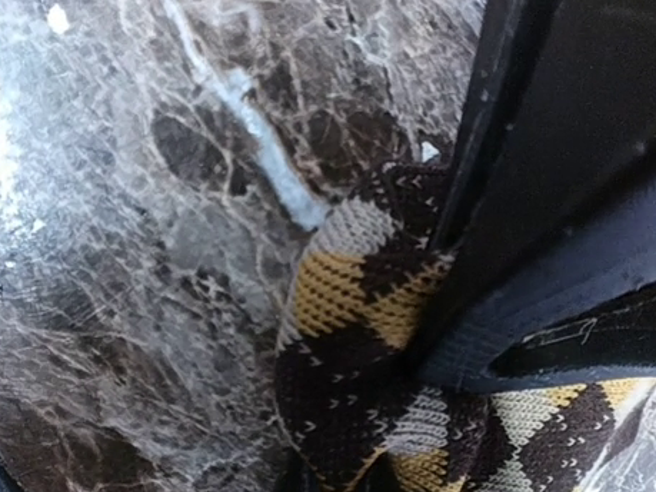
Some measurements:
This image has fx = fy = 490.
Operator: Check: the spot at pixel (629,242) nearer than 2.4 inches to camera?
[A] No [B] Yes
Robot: B
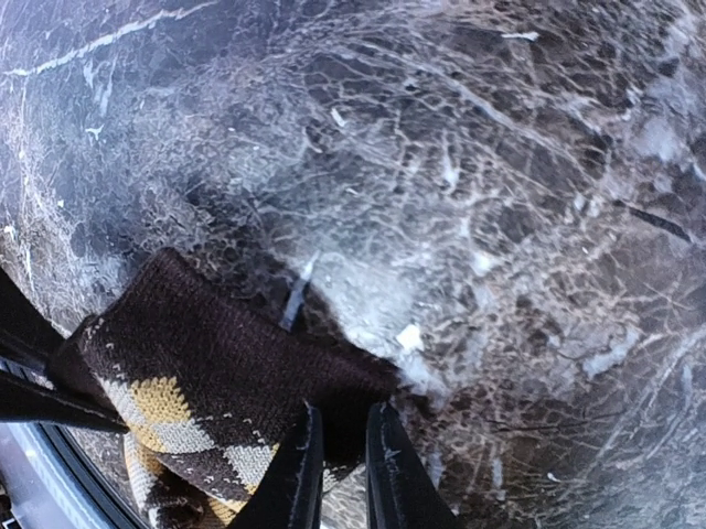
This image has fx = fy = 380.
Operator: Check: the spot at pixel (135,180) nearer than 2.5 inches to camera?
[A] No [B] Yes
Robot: A
